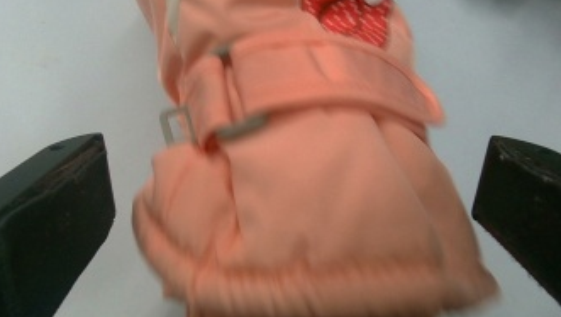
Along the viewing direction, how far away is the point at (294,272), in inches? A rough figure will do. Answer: 3 in
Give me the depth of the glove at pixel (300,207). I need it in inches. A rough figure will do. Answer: 3 in
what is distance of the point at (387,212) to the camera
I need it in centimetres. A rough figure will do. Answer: 8 cm
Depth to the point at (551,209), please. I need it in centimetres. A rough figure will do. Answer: 7 cm
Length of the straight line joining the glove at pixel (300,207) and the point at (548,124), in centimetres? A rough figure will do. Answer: 19 cm
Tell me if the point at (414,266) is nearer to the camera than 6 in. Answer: yes
